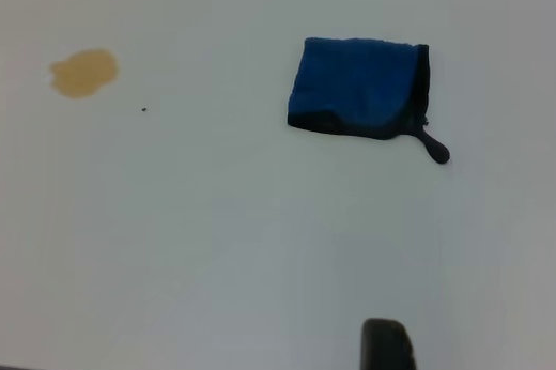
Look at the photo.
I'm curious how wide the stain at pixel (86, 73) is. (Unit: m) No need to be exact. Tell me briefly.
0.06 meters, roughly.
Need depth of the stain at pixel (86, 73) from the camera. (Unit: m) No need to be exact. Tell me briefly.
Maybe 0.62 meters.
